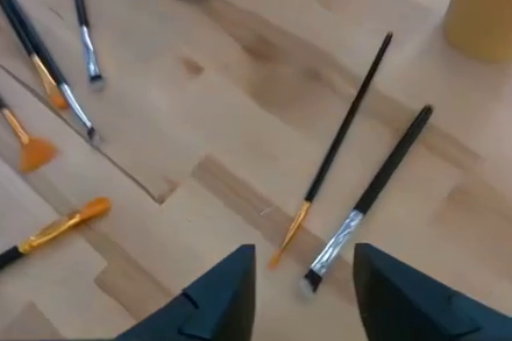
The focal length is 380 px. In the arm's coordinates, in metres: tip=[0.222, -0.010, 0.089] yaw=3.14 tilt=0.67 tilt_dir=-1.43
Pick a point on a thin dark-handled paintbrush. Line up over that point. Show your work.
Thin dark-handled paintbrush: at (314, 277)
Spot straight below the gripper: (318, 288)
Error right in the picture ≈ -0.002 m
Error up in the picture ≈ 0.006 m
Picture right, in the arm's axes = (cos(yaw), sin(yaw)) = (cos(3.14), sin(3.14)) = (-1.000, 0.002)
Picture up, in the arm's axes = (-sin(yaw), cos(yaw)) = (-0.002, -1.000)
Move = error right × picture right + error up × picture up = -0.002 × (-1.000, 0.002) + 0.006 × (-0.002, -1.000) = (0.002, -0.006) m
Target = tip + move = (0.222, -0.010) + (0.002, -0.006) = (0.224, -0.016) m
Distance to move = √(0.002² + (-0.006)²) = 0.006 m
Lined up before the move (within 0.02 m)? 0.006 < 0.02, so yes
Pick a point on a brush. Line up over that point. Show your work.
Brush: at (89, 50)
Spot straight below the gripper: (318, 288)
Error right in the picture ≈ -0.152 m
Error up in the picture ≈ 0.161 m
Picture right, in the arm's axes = (cos(yaw), sin(yaw)) = (cos(3.14), sin(3.14)) = (-1.000, 0.002)
Picture up, in the arm's axes = (-sin(yaw), cos(yaw)) = (-0.002, -1.000)
Move = error right × picture right + error up × picture up = -0.152 × (-1.000, 0.002) + 0.161 × (-0.002, -1.000) = (0.152, -0.161) m
Target = tip + move = (0.222, -0.010) + (0.152, -0.161) = (0.374, -0.171) m
Distance to move = √(0.152² + (-0.161)²) = 0.221 m
Lined up before the move (within 0.02 m)? 0.221 ≥ 0.02, so no
